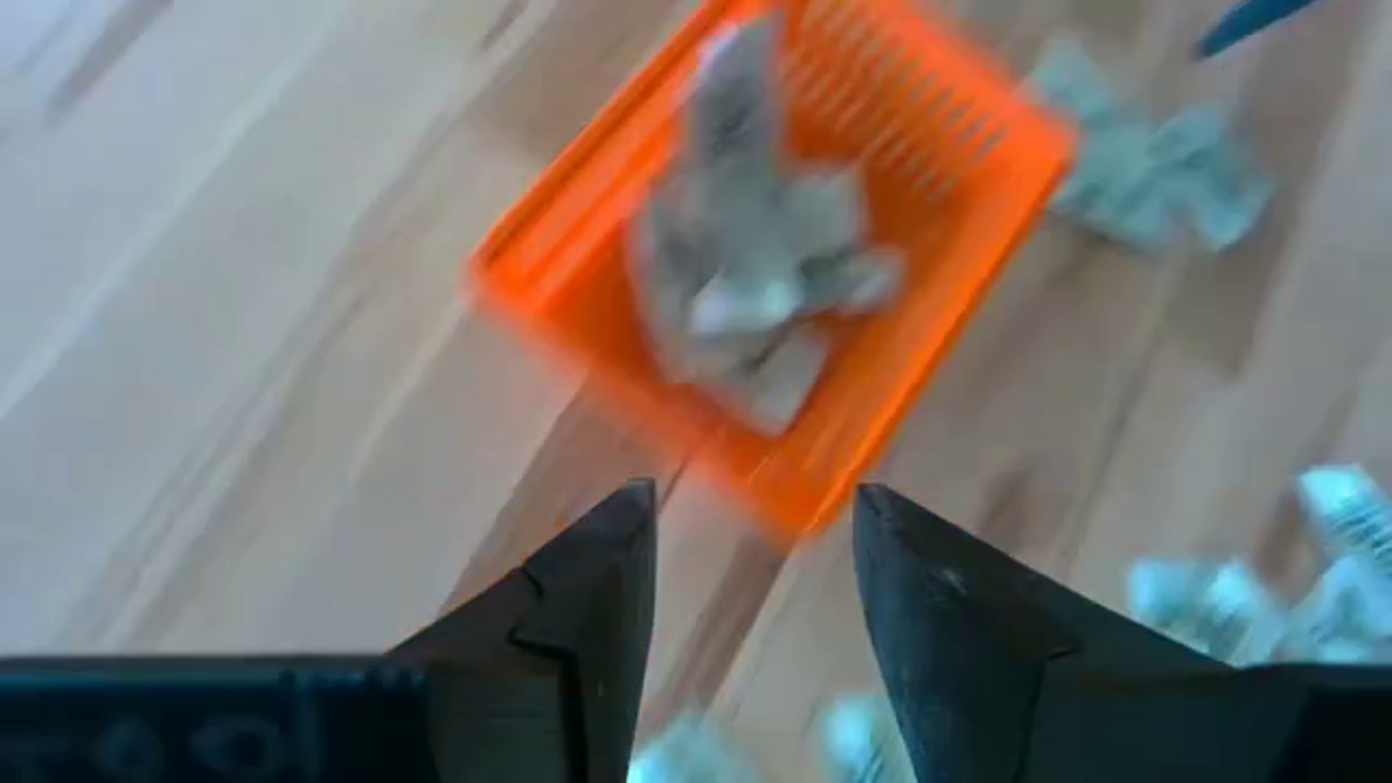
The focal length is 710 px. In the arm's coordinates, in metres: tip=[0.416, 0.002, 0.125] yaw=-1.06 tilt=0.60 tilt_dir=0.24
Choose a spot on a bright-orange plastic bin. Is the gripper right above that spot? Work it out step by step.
Bright-orange plastic bin: pixel (905, 105)
Spot straight below the gripper: (664, 543)
Error right in the picture ≈ 0.075 m
Error up in the picture ≈ 0.144 m
Picture right, in the arm's axes = (cos(yaw), sin(yaw)) = (cos(-1.06), sin(-1.06)) = (0.489, -0.872)
Picture up, in the arm's axes = (-sin(yaw), cos(yaw)) = (0.872, 0.489)
Move = error right * picture right + error up * picture up = 0.075 * (0.489, -0.872) + 0.144 * (0.872, 0.489) = (0.162, 0.005) m
Goal = tip + move = (0.416, 0.002) + (0.162, 0.005) = (0.578, 0.007) m
Length of the move = sqrt(0.162^2 + 0.005^2) = 0.162 m
Lined up (within 0.02 m)? 0.162 >= 0.02, so no
